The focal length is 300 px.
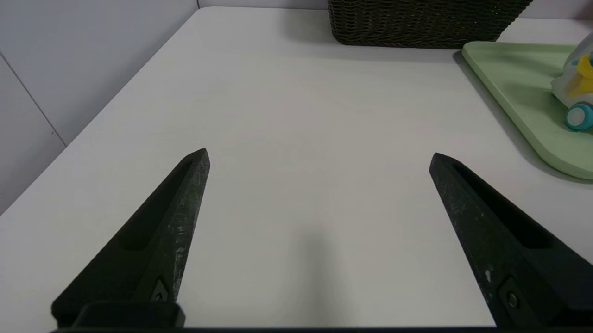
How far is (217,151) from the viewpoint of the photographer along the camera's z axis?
0.267 m

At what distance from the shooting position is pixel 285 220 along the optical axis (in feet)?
0.699

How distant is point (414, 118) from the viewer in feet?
1.003

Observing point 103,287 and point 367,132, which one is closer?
point 103,287

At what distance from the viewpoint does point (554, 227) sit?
0.693 ft

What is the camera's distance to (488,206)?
91 millimetres

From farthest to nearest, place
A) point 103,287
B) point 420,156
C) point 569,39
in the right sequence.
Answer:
point 569,39, point 420,156, point 103,287

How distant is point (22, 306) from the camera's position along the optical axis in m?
0.169

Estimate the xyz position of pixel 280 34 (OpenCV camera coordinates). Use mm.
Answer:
(-24, -210, 467)

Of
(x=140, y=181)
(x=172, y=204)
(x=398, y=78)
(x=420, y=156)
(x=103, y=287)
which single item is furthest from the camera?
(x=398, y=78)

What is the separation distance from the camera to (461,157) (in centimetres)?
26.4

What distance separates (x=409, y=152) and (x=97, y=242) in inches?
9.98

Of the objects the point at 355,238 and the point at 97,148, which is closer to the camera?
the point at 355,238

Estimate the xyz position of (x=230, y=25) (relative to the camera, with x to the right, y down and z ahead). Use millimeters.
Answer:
(-110, -238, 496)

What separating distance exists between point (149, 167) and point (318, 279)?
0.551 feet

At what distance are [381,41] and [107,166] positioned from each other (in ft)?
1.255

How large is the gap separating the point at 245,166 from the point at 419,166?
148 mm

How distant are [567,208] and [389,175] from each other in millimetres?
132

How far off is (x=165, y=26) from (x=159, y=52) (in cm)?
8.1

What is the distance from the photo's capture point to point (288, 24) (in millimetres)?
501

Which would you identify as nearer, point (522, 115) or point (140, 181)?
point (140, 181)

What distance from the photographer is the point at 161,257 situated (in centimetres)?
7.6

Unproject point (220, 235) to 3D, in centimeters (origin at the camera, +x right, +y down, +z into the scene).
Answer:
(-5.2, 4.6, 20.4)
